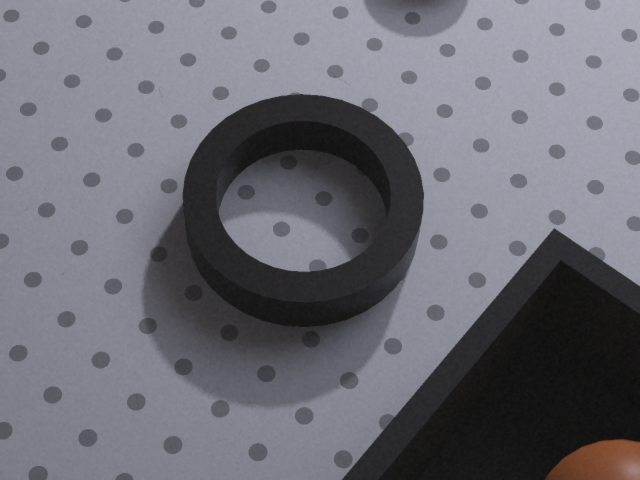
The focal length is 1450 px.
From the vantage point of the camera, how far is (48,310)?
625 millimetres

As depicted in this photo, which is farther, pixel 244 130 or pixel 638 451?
pixel 244 130

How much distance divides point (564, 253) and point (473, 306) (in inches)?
3.17

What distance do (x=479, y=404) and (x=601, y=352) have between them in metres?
0.056

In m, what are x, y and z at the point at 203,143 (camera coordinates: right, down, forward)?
(-0.051, -0.043, 0.639)

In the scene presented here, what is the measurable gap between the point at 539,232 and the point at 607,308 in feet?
0.312

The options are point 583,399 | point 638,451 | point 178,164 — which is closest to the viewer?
point 638,451

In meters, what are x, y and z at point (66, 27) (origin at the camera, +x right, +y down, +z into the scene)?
(-0.122, -0.102, 0.698)

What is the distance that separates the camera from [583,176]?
0.664 m

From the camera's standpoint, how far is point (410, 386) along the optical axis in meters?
0.612

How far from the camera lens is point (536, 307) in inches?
22.75

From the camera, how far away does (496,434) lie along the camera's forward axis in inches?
23.58

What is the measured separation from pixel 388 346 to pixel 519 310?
0.088 metres

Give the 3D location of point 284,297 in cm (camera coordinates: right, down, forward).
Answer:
(-1.5, 2.4, 60.4)

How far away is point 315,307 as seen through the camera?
60.8cm

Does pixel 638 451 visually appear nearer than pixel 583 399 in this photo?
Yes

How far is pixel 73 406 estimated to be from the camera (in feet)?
1.980

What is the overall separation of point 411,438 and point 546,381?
0.111m

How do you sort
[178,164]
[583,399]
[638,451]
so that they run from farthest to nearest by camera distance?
1. [178,164]
2. [583,399]
3. [638,451]

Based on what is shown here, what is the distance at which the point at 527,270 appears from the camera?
0.555m

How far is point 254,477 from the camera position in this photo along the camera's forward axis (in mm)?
591

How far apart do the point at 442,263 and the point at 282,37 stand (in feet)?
0.466

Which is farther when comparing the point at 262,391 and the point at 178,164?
the point at 178,164
